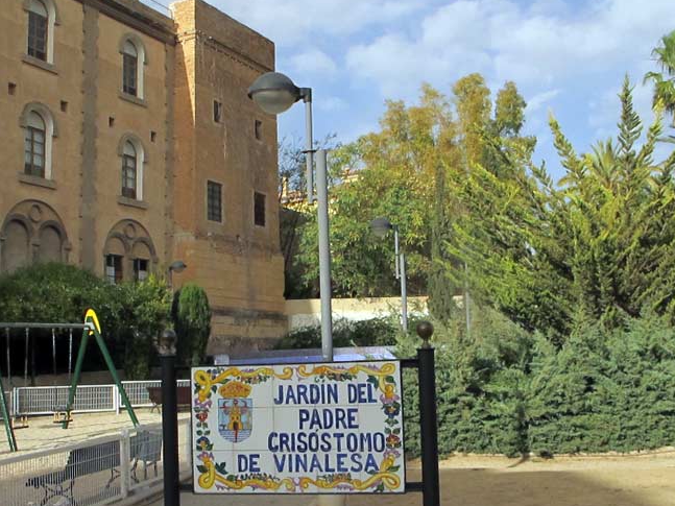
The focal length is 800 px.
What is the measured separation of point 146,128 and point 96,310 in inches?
417

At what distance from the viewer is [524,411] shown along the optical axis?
14.6m

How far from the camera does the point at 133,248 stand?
34.0 metres

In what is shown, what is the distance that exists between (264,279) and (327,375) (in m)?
37.6

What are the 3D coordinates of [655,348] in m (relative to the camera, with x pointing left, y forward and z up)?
(-5.91, 15.33, -1.80)

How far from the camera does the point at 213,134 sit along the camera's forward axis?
3894 centimetres

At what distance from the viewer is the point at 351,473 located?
4.36 m

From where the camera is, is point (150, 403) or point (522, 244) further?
point (150, 403)

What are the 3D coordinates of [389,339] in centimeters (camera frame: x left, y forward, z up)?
(-217, 3371, -363)

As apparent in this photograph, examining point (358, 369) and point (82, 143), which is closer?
point (358, 369)

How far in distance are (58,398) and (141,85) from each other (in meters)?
16.4

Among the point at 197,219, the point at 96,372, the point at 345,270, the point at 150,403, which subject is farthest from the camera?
the point at 345,270

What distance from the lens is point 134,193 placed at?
113 feet

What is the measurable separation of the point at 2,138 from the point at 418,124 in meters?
25.9

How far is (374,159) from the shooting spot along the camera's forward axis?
1939 inches

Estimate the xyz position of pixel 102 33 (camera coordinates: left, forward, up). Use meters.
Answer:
(9.80, 33.44, 9.13)

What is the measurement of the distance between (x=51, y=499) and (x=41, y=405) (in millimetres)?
16171

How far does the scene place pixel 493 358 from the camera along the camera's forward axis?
15057 millimetres

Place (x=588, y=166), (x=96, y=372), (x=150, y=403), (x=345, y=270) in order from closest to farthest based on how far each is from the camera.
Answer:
(x=588, y=166), (x=150, y=403), (x=96, y=372), (x=345, y=270)

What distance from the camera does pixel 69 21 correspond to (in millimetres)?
31874

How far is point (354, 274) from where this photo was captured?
154ft

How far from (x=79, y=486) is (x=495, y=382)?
8.13 metres

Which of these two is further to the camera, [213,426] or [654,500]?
[654,500]
